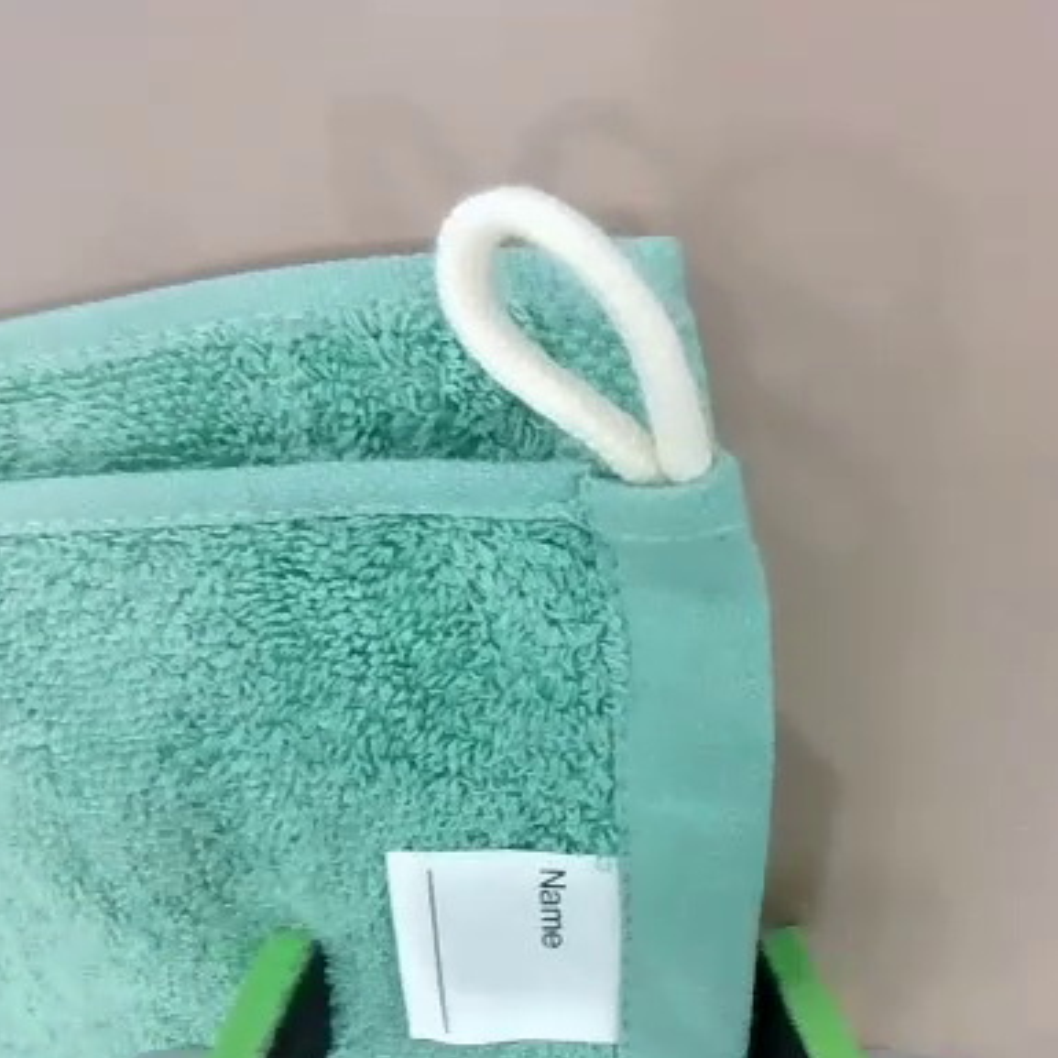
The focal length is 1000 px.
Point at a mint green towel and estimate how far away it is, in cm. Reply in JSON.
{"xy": [94, 625], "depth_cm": 11.9}
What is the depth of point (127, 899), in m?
0.128
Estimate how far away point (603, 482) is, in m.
0.107
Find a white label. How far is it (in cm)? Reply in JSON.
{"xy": [509, 935], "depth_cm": 13.1}
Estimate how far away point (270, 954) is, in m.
0.121
